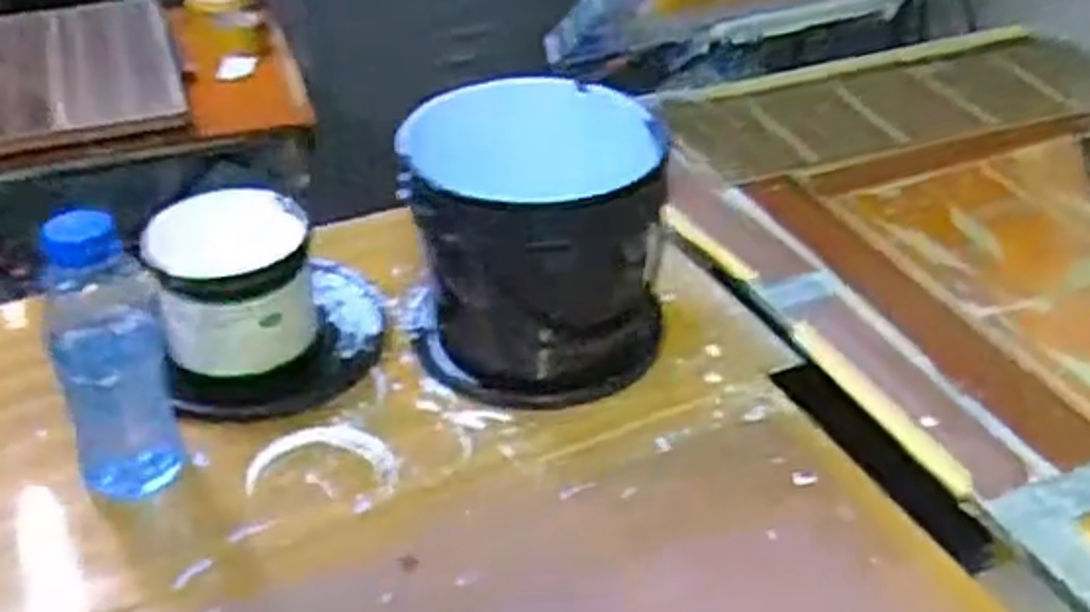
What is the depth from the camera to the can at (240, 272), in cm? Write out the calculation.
Edge pixels: (229, 188), (229, 378)
Physical size across the view: about 15.0 cm
Size in the image = 378 - 188 = 190 px
Focal length: about 1160 px
Distance from the camera = focal length * physical size / size in the image = 1160 * 15.0 / 190 = 91.6 cm
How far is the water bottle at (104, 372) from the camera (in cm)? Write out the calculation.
Edge pixels: (80, 209), (135, 499)
Physical size across the view: about 20.0 cm
Size in the image = sqrt((135 - 80)^2 + (499 - 209)^2) = 295 px
Distance from the camera = focal length * physical size / size in the image = 1160 * 20.0 / 295 = 78.6 cm
